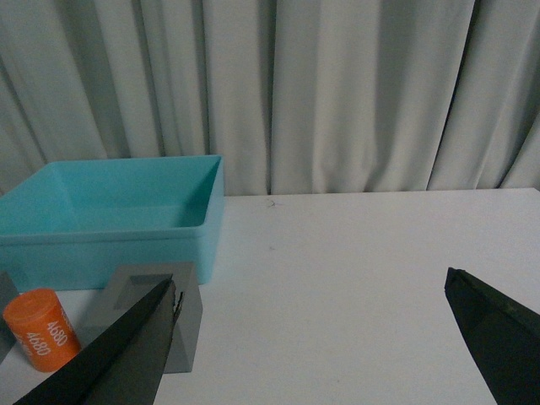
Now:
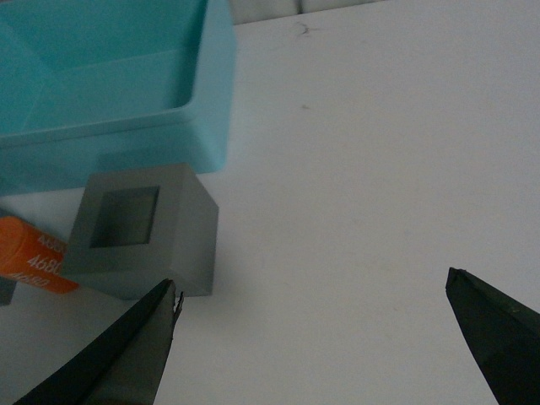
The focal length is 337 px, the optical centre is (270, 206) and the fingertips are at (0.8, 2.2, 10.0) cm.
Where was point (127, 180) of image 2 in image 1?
[148, 269]
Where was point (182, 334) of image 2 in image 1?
[162, 399]
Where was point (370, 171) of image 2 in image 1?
[317, 289]
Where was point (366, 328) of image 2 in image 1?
[316, 394]
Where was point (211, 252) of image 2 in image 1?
[195, 338]
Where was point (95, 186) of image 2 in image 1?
[123, 271]
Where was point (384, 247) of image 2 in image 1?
[327, 338]
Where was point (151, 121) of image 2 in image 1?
[172, 234]
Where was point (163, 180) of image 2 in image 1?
[176, 270]
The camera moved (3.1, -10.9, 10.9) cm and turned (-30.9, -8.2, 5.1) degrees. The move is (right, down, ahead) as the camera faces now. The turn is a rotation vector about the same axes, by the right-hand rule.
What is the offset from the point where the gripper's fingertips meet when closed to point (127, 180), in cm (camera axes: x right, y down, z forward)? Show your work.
Same point in image 1: (148, 269)
Lens distortion: small
Without the rotation = (148, 269) rotated by (30.9, 8.2, -5.1) degrees = (195, 91)
Parallax in y = 91 − 180 = -89 px
Pixels from centre = 91 − 206 = -115 px
Depth = (focal length × move down − pixels from centre × move ahead) / parallax = (337 × (-10.9) − (-115) × 10.9) / (-89) = (-3673.3 − (-1253.5)) / (-89) = -2419.8 / (-89) = 27.2 cm
Right of the camera = (x − centre x) × depth / focal length = (127 − 270) × 27.2 / 337 = -11.5 cm
Down from the camera = (y − centre y) × depth / focal length = (180 − 206) × 27.2 / 337 = -2.1 cm
Offset = (right, down, depth) − fingertips = (-11.5, -2.1, 27.2) − (0.8, 2.2, 10.0) = (-12.3, -4.3, 17.2) cm
Between the fingers? no
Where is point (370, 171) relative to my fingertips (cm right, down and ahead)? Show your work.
Same point in image 1: (317, 289)
Lens distortion: small
Without the rotation = (317, 289) rotated by (30.9, 8.2, -5.1) degrees = (369, 95)
Parallax in y = 95 − 171 = -76 px
Pixels from centre = 95 − 206 = -111 px
Depth = (focal length × move down − pixels from centre × move ahead) / parallax = (337 × (-10.9) − (-111) × 10.9) / (-76) = (-3673.3 − (-1209.9)) / (-76) = -2463.4 / (-76) = 32.4 cm
Right of the camera = (x − centre x) × depth / focal length = (370 − 270) × 32.4 / 337 = 9.6 cm
Down from the camera = (y − centre y) × depth / focal length = (171 − 206) × 32.4 / 337 = -3.4 cm
Offset = (right, down, depth) − fingertips = (9.6, -3.4, 32.4) − (0.8, 2.2, 10.0) = (8.8, -5.6, 22.4) cm
Between the fingers? no
